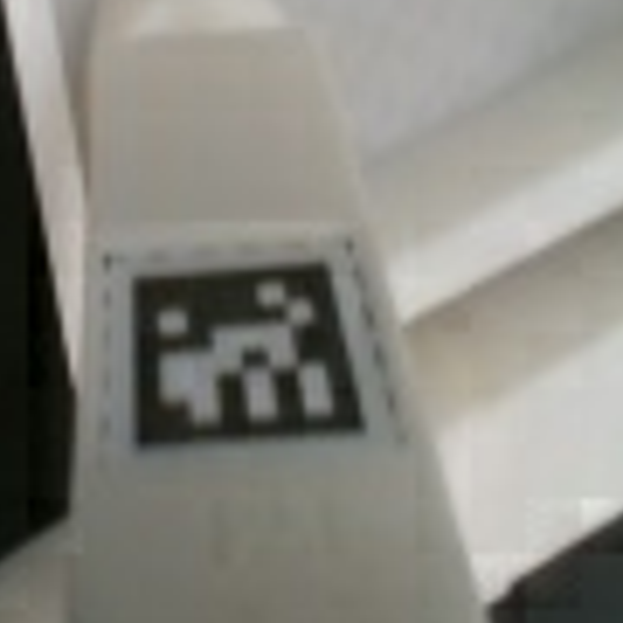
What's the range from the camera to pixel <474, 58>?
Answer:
20.3 cm.
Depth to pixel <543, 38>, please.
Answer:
20.6 cm.
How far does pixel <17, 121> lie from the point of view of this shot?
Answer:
18.3 cm.
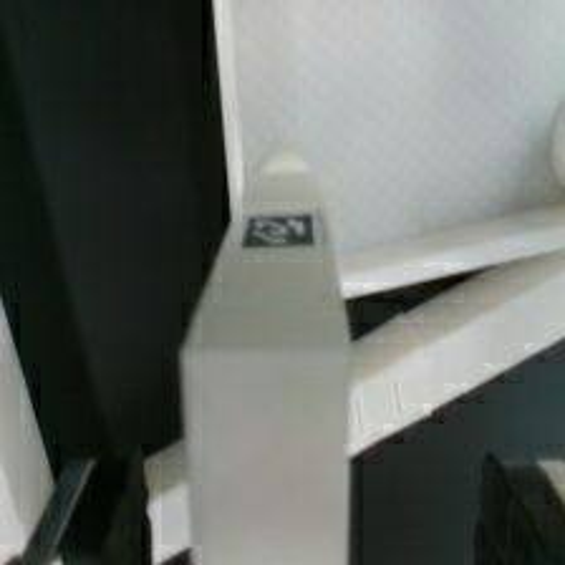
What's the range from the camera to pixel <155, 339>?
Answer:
21.8 cm.
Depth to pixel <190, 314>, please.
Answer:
21.7 cm.
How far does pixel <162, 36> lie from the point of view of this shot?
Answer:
19.7 cm.
